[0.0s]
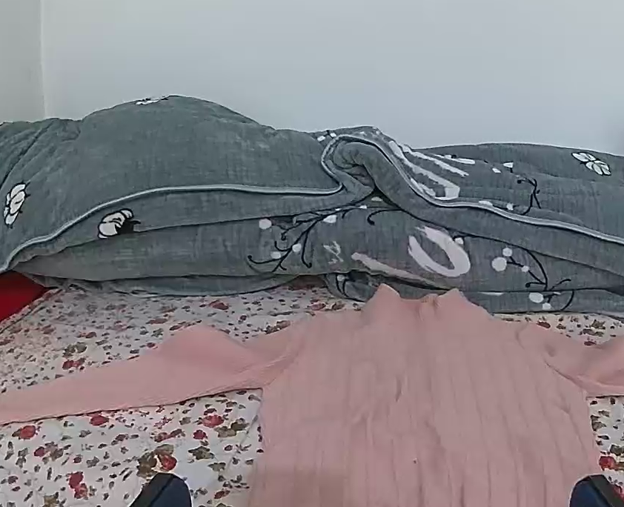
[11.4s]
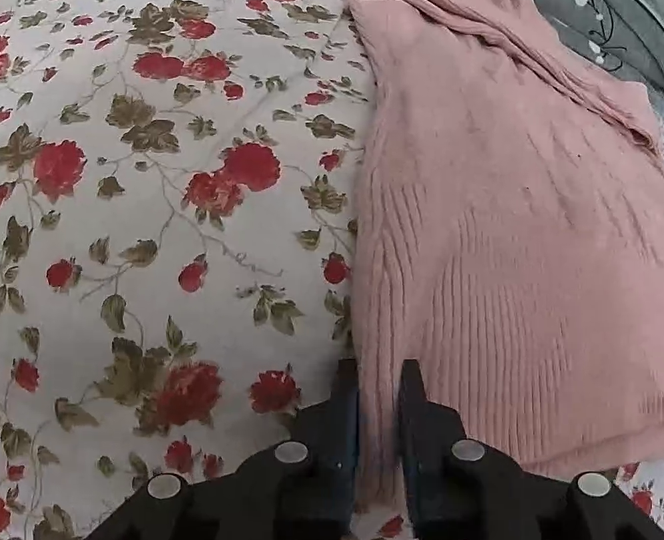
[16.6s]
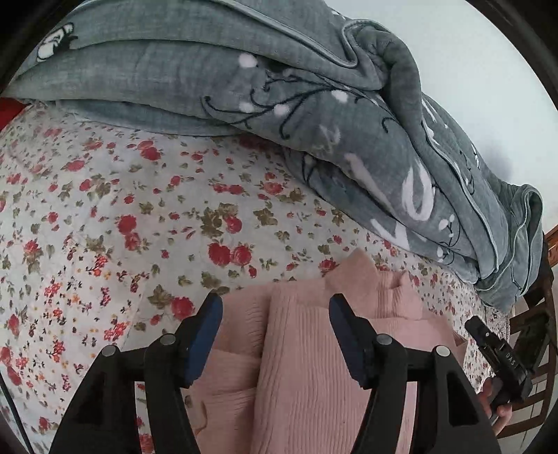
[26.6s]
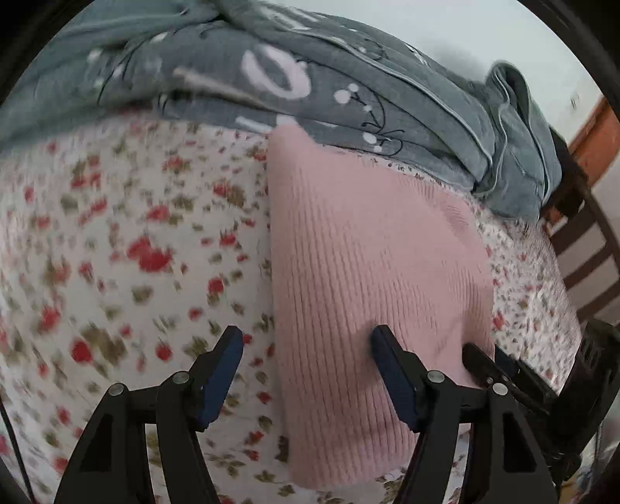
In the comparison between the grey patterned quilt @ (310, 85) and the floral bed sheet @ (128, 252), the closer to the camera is the floral bed sheet.
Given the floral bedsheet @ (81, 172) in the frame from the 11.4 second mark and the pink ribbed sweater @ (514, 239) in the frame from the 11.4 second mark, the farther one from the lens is the pink ribbed sweater.
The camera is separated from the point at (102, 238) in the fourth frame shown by 13.9 cm.
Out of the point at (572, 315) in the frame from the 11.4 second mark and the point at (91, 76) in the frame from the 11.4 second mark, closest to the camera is the point at (91, 76) in the frame from the 11.4 second mark.
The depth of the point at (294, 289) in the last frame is 13.0 cm.
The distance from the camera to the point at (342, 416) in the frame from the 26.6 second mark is 9.9 cm.
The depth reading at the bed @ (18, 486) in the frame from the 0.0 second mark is 36.1 cm.
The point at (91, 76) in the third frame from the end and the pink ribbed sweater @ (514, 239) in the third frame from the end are 18.6 cm apart.
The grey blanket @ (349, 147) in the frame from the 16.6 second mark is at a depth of 20.1 cm.
